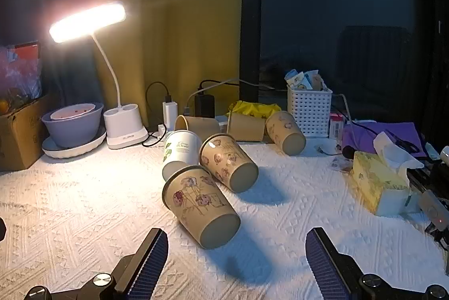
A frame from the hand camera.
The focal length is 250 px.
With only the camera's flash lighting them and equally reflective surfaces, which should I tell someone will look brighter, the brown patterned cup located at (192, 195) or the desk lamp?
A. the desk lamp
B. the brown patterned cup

B.

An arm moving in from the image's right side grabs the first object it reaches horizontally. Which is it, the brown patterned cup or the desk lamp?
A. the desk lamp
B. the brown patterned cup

B.

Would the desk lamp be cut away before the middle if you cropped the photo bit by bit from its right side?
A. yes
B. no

B.

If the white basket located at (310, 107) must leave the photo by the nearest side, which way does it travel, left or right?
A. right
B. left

A.

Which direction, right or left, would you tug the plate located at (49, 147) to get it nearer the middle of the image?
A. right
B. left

A.

